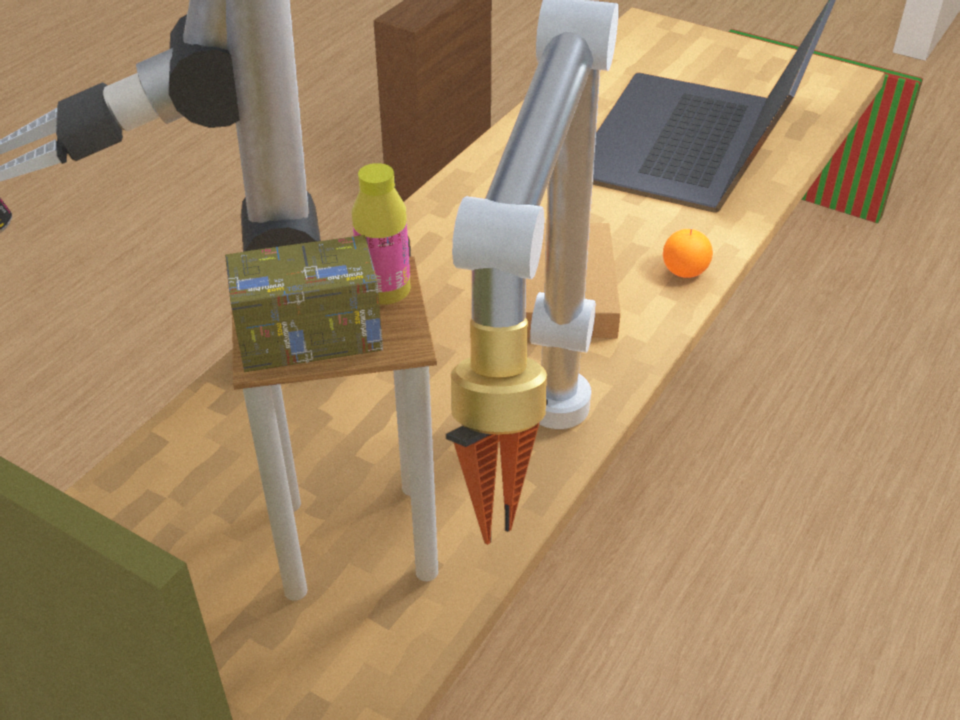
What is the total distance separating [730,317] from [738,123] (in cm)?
100.3

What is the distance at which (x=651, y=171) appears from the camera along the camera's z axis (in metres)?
1.724

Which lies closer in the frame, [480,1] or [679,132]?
[679,132]

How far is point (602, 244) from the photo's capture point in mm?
1533

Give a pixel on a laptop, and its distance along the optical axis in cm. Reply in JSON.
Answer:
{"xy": [692, 133], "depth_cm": 180.3}

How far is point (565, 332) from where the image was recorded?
124.0 cm

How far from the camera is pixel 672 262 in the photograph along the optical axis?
151.9 cm

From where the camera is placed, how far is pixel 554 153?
3.067ft

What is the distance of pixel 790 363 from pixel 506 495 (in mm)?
1780

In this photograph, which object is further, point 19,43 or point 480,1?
point 19,43

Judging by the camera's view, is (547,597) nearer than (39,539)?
No

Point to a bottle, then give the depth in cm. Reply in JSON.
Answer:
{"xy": [383, 230], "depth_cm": 95.6}

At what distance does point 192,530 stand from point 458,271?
21.28 inches

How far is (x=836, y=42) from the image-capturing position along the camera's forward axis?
3.837 metres

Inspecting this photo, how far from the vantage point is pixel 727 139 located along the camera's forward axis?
5.872ft

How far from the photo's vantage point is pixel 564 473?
4.212 ft

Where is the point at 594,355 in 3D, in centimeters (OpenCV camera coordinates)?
(14.7, -0.6, 143.2)

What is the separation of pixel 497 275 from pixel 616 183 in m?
0.847

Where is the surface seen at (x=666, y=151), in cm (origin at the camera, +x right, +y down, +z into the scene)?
(29.6, -33.1, 176.6)
